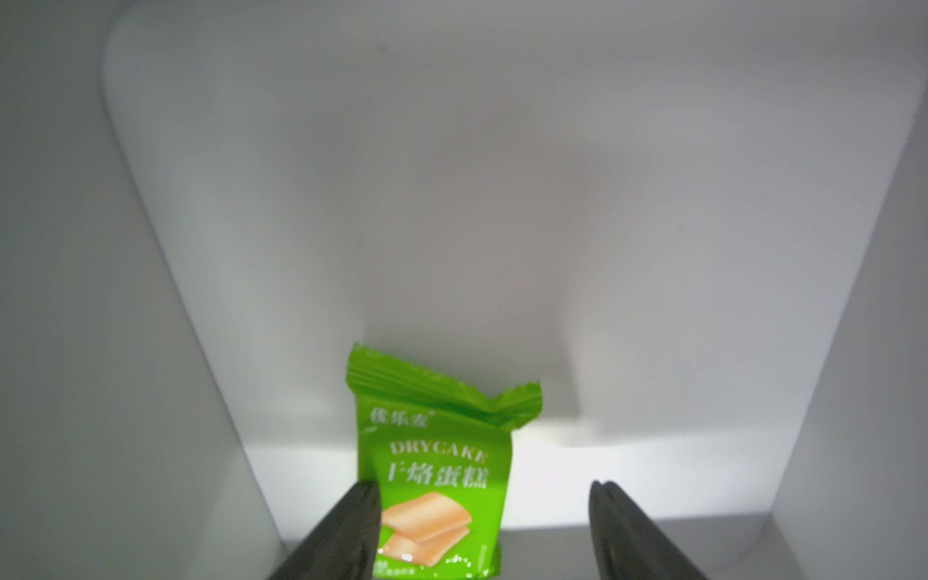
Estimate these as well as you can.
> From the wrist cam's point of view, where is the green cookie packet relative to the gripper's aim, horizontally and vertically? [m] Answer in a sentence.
For the TCP to aim directly at the green cookie packet, the required in-plane correction is 0.010 metres left and 0.020 metres up.
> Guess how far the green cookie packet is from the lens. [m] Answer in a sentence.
The green cookie packet sits 0.085 metres from the camera.
